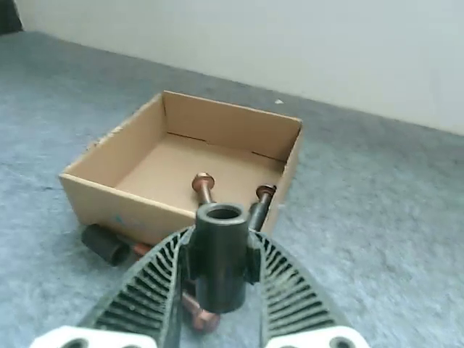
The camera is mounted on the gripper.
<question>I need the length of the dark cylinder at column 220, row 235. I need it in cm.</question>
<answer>3.8 cm</answer>
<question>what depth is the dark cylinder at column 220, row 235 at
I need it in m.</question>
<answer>0.103 m</answer>
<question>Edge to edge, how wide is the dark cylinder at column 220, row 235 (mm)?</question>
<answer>17 mm</answer>
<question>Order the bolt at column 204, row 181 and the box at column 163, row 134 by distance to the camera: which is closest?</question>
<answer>The bolt</answer>
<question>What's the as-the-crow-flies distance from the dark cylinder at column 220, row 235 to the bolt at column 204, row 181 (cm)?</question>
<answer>19.2 cm</answer>
